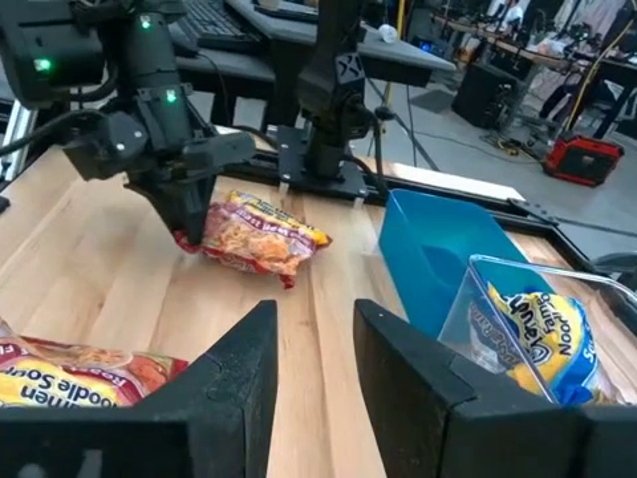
If the gripper moved right, as seen from its wrist camera, would that carry it toward the red-yellow packet at pixel (15, 371)?
(1) no (2) yes
Answer: (1)
Approaching the blue-and-yellow noodle packet at pixel (546, 320) to sweep it apart from the red-yellow packet at pixel (15, 371): come at it from the left or right, in camera terms?
(1) right (2) left
Answer: (2)
On which side should I place a label so it sits over the blue-and-yellow noodle packet at pixel (546, 320), right or left?
(1) left (2) right
Answer: (2)
